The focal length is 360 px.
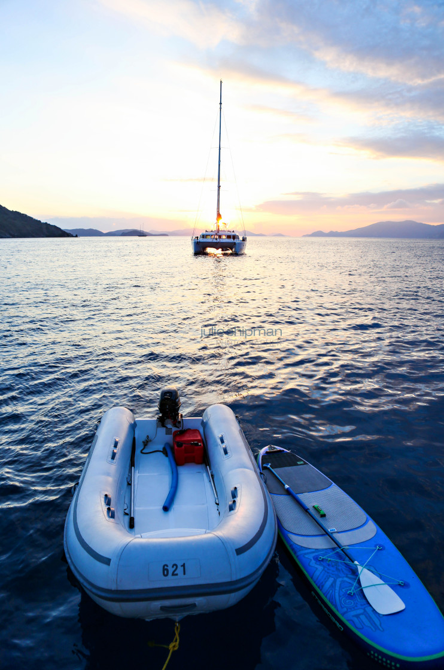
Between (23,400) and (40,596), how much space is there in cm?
615

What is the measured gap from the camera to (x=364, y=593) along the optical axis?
424 centimetres

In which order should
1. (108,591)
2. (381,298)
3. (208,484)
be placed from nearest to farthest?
(108,591)
(208,484)
(381,298)

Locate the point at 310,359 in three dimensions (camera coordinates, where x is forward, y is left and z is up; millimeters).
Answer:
(12898, -3201, -895)

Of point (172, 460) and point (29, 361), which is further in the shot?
point (29, 361)

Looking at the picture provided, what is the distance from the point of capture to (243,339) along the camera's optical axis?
51.8 feet

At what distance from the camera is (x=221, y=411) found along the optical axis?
6.80m

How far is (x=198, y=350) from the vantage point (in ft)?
46.4

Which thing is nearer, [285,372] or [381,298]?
[285,372]

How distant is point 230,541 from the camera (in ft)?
12.7

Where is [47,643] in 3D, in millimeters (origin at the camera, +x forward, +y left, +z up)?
(4078, 1987, -3520)

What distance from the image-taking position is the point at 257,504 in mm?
4586

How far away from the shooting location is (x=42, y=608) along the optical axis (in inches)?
175

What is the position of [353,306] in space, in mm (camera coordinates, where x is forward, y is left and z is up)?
(22344, -8196, 1774)

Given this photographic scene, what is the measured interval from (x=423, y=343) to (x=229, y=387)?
29.1 feet

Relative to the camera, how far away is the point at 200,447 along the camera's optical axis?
21.3 feet

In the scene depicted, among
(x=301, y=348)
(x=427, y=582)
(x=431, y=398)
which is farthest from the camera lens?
(x=301, y=348)

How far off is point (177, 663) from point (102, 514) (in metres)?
1.73

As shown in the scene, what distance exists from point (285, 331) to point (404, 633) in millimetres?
13410

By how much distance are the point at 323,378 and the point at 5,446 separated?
28.4ft

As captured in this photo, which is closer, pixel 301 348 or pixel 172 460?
pixel 172 460

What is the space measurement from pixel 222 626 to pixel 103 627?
54.8 inches

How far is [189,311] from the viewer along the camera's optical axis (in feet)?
69.8
